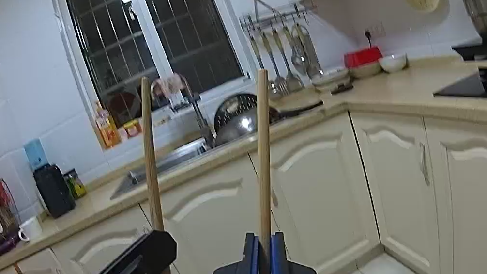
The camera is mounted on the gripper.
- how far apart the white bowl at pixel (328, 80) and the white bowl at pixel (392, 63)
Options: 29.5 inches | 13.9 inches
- 13.9 inches
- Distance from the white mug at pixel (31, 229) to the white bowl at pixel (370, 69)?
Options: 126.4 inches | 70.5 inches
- 70.5 inches
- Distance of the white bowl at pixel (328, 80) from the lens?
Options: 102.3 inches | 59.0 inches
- 59.0 inches
